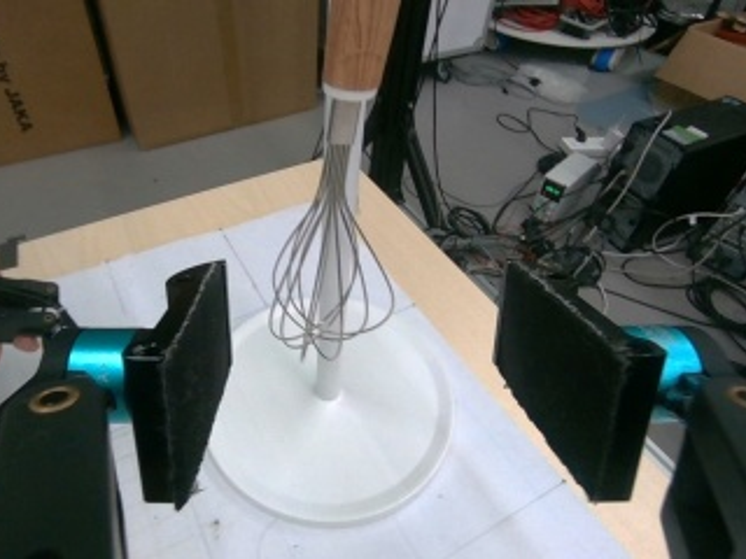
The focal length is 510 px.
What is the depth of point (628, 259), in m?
1.470
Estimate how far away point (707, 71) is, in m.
1.923
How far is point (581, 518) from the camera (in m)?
0.362
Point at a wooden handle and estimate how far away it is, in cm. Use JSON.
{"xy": [364, 33], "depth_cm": 15.7}
